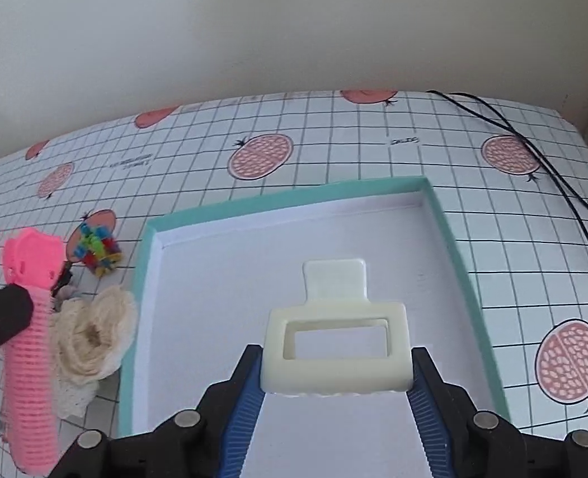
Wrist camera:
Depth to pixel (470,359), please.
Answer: 0.187 m
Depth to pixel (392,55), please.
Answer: 0.396 m
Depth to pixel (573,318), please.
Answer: 0.190 m
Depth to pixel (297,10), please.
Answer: 0.369 m
